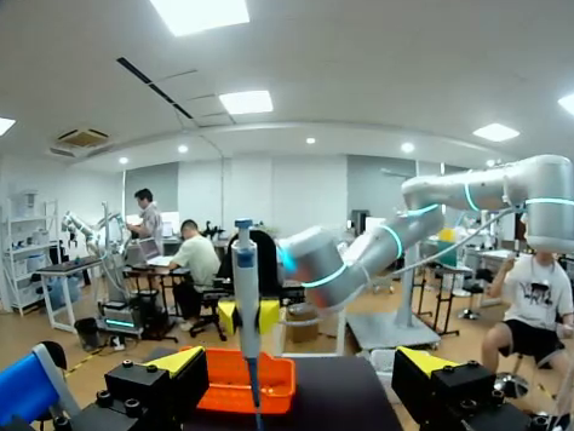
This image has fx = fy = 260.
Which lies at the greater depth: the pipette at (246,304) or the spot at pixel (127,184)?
the spot at pixel (127,184)
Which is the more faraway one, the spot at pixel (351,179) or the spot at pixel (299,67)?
the spot at pixel (351,179)
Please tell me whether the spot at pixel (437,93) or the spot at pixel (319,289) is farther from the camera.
the spot at pixel (437,93)
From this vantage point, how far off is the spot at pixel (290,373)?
roughly 53 centimetres
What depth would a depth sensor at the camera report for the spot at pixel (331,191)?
roughly 541 centimetres
